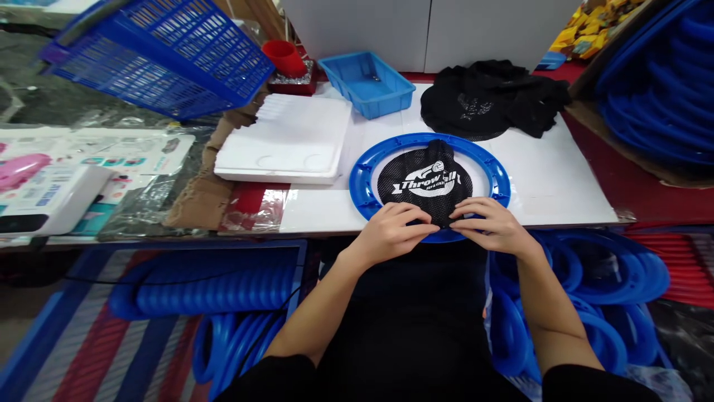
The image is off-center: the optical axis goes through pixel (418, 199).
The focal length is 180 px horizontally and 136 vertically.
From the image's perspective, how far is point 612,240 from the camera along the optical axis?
0.61 metres

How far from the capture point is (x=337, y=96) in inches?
16.46

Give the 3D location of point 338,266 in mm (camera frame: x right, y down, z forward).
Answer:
(-120, 133, 269)

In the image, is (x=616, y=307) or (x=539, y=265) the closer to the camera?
(x=539, y=265)

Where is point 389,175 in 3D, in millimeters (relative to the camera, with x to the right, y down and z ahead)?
(-57, -60, 351)

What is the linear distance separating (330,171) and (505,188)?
0.32m

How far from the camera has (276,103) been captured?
13.69 inches

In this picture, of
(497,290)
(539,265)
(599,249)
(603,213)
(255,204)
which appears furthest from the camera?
(599,249)

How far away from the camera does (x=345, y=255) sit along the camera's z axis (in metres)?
0.27

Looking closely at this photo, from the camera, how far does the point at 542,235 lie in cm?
69.3

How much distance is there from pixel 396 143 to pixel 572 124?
44.6cm

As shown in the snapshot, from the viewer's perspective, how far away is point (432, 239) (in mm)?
290

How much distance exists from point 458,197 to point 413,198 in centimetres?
8.1

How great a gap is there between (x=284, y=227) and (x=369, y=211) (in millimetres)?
145

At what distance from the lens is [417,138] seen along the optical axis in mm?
376

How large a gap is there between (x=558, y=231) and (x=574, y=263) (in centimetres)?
14.3

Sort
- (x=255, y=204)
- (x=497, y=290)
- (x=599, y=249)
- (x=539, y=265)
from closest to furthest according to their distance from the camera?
(x=539, y=265) < (x=255, y=204) < (x=497, y=290) < (x=599, y=249)

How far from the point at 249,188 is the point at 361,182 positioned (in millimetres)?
204

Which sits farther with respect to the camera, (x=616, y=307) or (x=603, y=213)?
(x=616, y=307)

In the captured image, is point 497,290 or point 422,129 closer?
point 422,129

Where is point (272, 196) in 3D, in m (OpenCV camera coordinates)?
(-0.262, -0.008, 0.324)

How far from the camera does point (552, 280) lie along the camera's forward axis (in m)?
0.30

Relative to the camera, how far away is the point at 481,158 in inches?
14.37
